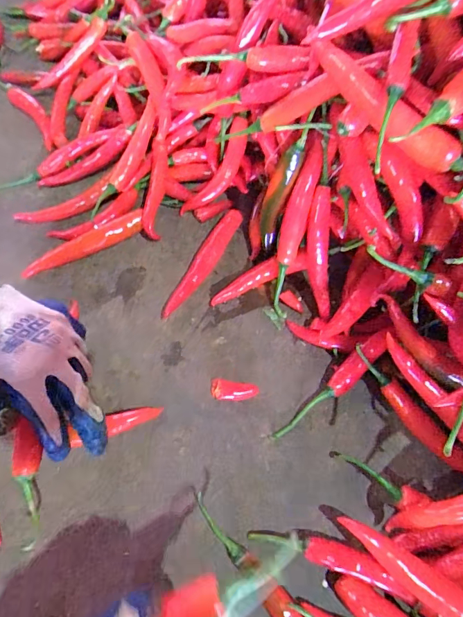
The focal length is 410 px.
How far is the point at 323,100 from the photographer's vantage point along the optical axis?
0.324 meters

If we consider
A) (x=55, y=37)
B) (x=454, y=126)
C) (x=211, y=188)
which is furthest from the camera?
(x=55, y=37)

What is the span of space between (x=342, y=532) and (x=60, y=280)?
0.348 meters

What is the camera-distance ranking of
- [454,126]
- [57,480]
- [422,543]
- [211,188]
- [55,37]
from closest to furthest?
[454,126]
[422,543]
[57,480]
[211,188]
[55,37]

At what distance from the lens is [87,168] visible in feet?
1.543

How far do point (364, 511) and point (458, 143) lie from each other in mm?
281

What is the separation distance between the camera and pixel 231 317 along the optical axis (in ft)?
1.329

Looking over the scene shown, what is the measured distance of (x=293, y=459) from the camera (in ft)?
1.129

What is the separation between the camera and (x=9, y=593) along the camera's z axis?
11.77 inches

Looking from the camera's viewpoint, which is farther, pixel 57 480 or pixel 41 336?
pixel 57 480

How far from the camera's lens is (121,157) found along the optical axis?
439 mm

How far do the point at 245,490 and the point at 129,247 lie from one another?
27.0 cm

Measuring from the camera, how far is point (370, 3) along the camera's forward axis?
0.258m

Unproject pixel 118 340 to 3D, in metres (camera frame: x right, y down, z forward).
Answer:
(-0.109, 0.031, 0.392)

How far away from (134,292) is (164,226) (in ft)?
0.304

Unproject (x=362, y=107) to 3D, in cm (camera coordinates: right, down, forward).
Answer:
(9.5, -14.6, 29.5)

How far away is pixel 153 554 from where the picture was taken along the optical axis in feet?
1.016

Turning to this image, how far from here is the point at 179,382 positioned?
375 millimetres

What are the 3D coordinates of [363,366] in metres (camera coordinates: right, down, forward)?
(0.117, 0.051, 0.360)

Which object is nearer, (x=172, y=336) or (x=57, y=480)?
(x=57, y=480)

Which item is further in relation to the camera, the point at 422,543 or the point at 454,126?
the point at 422,543

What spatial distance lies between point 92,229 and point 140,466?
24.6 centimetres

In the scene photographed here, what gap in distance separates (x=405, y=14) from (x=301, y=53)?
0.305 feet
